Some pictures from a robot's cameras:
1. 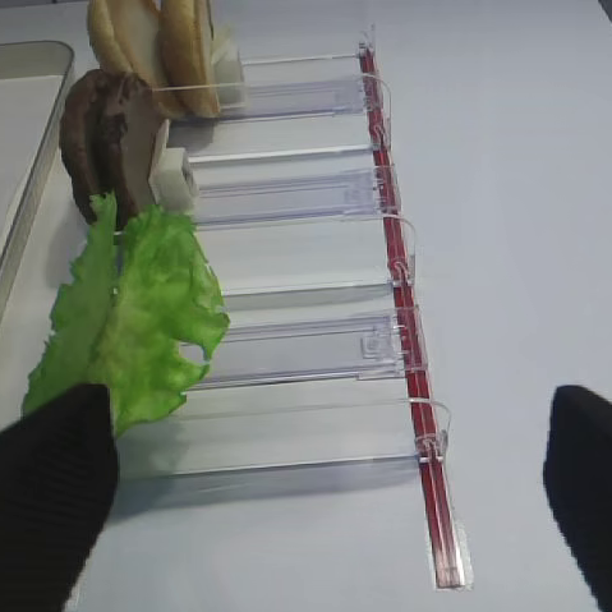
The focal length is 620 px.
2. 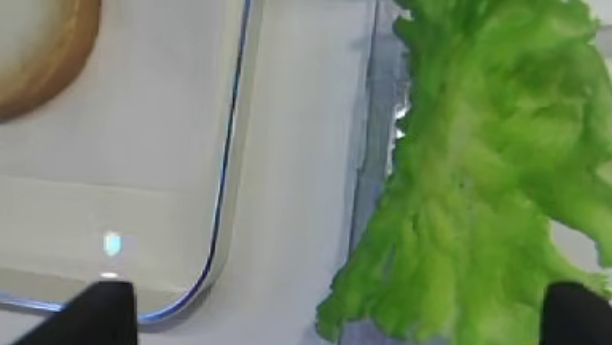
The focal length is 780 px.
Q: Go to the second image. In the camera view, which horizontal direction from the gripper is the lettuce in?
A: Right.
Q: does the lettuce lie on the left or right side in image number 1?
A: Left.
